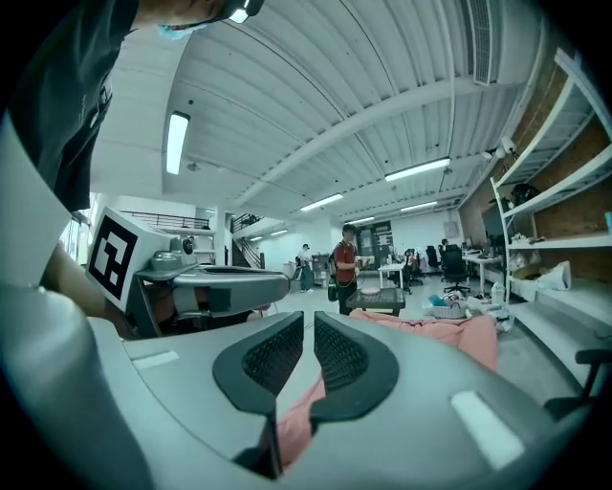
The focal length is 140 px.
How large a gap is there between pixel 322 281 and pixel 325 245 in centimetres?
132.6

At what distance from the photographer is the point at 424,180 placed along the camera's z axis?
3.053 meters

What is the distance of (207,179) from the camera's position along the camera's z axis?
263.6cm

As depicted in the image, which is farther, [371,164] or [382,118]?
[371,164]

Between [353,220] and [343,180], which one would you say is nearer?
[343,180]

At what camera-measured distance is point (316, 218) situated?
486.8 centimetres

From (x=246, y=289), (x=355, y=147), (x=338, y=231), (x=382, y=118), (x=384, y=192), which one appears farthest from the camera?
(x=338, y=231)

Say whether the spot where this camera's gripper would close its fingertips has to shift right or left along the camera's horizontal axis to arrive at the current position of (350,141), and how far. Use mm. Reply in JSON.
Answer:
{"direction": "right", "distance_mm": 698}

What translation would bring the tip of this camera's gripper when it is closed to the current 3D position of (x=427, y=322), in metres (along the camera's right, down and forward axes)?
(0.519, 0.287, 0.356)

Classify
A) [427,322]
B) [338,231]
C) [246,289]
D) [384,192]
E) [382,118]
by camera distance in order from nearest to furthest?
[246,289], [427,322], [382,118], [384,192], [338,231]

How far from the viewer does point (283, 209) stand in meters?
4.959

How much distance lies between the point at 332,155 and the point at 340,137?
685 millimetres

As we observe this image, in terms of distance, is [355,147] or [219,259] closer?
[355,147]

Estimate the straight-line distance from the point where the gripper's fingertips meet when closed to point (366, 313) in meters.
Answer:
0.702

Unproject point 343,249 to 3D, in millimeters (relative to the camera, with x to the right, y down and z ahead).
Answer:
(472, 93, 1845)

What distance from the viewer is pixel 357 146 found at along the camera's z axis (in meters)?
2.129

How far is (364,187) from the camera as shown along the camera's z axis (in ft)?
11.633

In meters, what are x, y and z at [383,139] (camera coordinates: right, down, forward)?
(1.244, -1.675, 1.902)

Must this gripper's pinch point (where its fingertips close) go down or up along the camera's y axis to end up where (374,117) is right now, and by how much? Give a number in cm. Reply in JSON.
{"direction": "up", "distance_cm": 153.7}

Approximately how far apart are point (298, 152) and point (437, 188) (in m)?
4.313

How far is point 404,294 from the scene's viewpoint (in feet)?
4.770

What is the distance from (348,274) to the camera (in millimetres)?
1871

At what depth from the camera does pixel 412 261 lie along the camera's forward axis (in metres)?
3.804

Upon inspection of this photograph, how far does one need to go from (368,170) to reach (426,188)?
2.296 metres

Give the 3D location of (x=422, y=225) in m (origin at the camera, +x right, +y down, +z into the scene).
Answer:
(4.136, -0.605, 4.407)

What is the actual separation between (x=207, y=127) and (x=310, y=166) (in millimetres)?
1878

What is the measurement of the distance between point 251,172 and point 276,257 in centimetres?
357.0
